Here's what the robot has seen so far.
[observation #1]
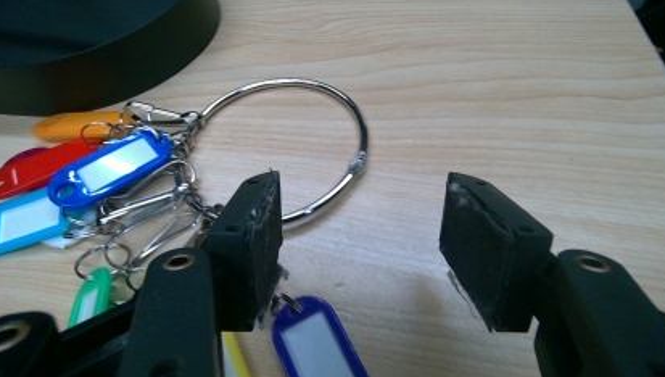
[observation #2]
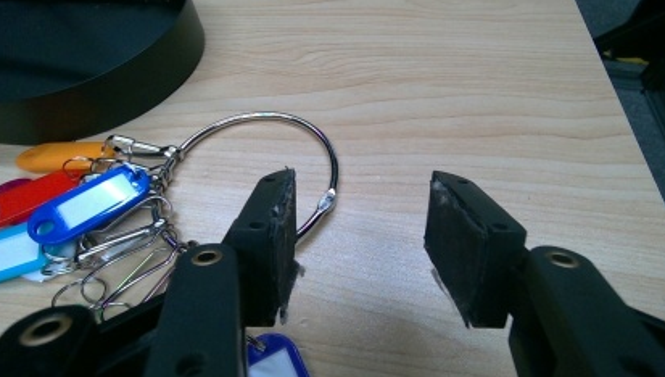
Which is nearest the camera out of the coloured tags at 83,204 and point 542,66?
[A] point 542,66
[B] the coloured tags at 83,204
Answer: B
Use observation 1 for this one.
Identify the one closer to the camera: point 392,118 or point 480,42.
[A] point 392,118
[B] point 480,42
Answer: A
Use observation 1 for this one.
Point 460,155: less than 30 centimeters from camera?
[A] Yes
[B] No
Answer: A
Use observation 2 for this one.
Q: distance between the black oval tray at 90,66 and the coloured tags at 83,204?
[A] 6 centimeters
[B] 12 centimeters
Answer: B
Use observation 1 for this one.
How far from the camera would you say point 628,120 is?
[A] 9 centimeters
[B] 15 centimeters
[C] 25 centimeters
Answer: B
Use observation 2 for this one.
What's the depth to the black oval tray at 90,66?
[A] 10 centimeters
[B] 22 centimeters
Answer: B
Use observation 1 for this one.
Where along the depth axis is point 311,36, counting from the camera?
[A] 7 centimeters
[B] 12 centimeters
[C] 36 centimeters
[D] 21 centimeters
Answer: D
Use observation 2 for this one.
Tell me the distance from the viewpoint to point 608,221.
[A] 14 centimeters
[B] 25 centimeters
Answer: A
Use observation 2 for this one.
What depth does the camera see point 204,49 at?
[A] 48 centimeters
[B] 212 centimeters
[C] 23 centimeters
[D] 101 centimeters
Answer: C
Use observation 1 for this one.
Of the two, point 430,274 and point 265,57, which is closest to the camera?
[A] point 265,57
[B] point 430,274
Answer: B
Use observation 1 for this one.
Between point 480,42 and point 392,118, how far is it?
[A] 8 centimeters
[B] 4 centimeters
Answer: A
